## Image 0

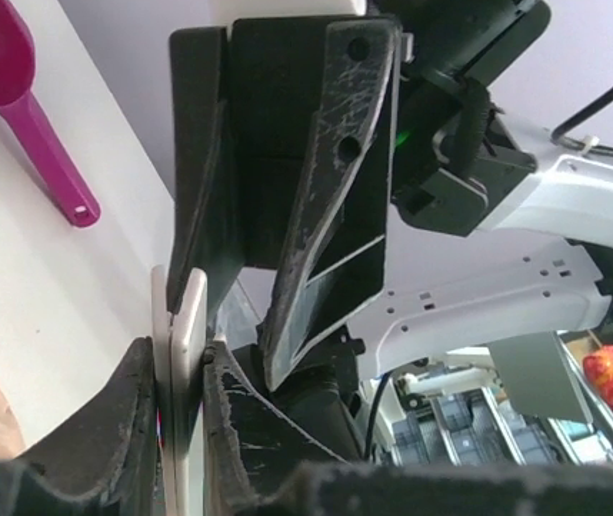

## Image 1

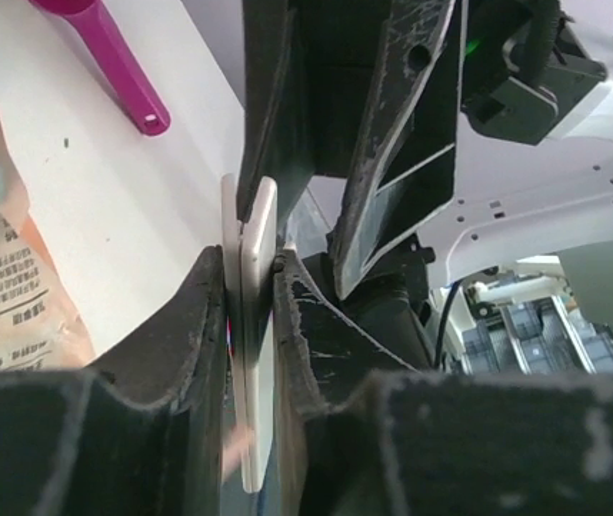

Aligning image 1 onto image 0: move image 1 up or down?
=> down
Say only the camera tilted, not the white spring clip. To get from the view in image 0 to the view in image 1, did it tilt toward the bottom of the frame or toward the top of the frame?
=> toward the bottom of the frame
